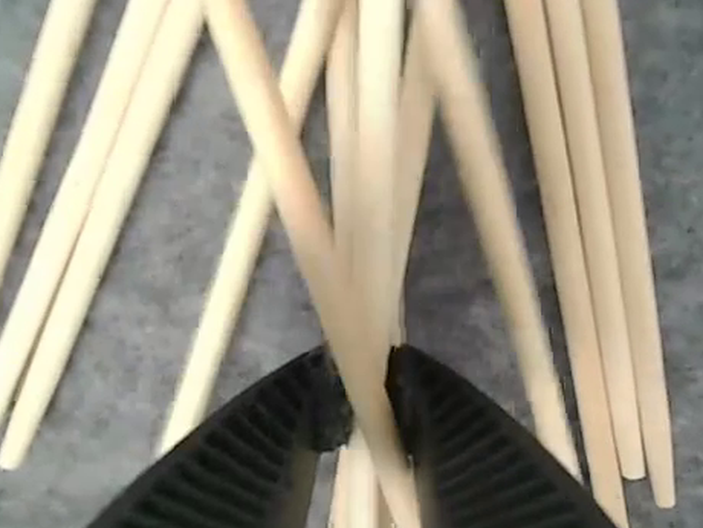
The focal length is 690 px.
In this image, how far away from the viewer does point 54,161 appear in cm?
12.9

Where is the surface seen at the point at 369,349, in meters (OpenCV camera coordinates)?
(0.003, 0.015, 0.119)

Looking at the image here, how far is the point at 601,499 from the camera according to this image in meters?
0.140

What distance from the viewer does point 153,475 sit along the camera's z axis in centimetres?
9.6

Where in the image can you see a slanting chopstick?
(288,201)

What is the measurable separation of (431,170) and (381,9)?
0.030m

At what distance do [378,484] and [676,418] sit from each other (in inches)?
2.44

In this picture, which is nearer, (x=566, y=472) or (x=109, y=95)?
(x=566, y=472)

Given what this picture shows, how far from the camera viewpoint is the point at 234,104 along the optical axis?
12.4 cm

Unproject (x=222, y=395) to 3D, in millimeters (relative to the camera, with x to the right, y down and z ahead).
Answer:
(-26, 26, 141)

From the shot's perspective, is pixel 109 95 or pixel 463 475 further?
pixel 109 95

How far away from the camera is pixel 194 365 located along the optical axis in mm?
138

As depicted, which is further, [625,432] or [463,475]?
[625,432]

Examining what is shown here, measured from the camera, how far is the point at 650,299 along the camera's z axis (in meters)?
0.128

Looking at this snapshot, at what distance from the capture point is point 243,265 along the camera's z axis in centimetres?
13.2

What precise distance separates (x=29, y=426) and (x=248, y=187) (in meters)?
0.066

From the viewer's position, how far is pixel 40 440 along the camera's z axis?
0.146m

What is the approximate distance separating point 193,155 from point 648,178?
8.4cm
